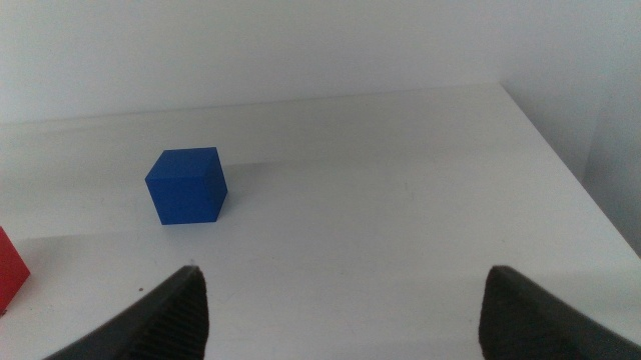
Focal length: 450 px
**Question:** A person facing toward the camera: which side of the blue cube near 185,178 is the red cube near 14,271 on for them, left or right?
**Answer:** right

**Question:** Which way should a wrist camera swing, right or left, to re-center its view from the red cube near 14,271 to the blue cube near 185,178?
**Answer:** right

